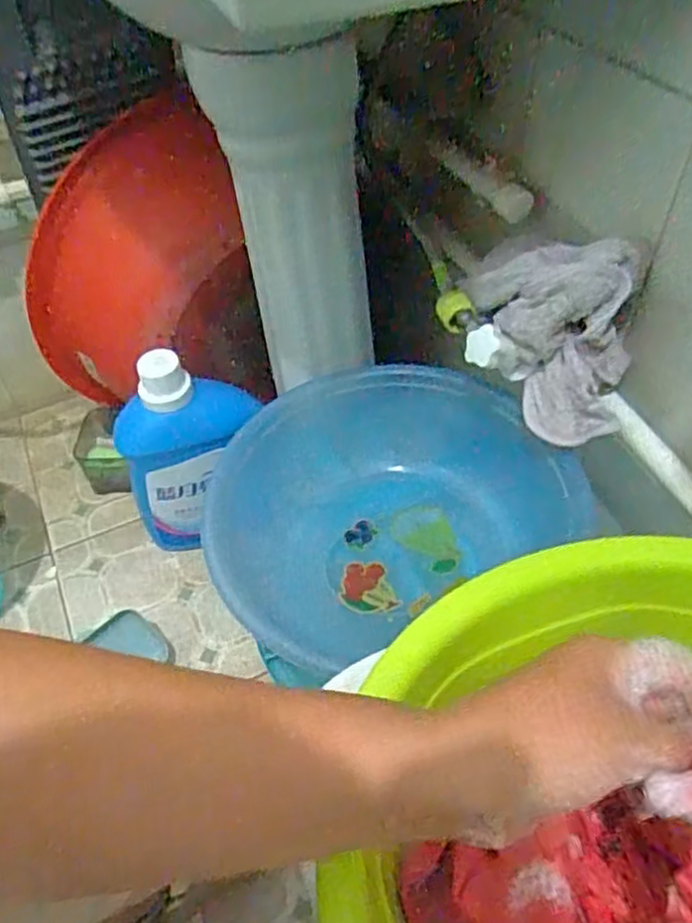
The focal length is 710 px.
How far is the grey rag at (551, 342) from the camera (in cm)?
61.5
